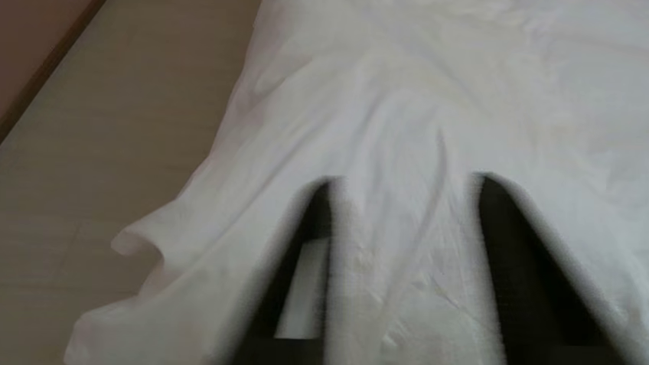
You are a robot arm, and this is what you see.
Where along the depth axis is the floor located at [100, 120], counting from the camera? Give it in inches. 56.5 inches
Depth of point [387, 329] from the viewer? Give it in inches. 20.1 inches
Compare point [336, 178] with point [74, 29]: which one is closer to the camera? point [336, 178]
What's the camera depth reading for point [546, 55]? Give it in inches. 30.6 inches
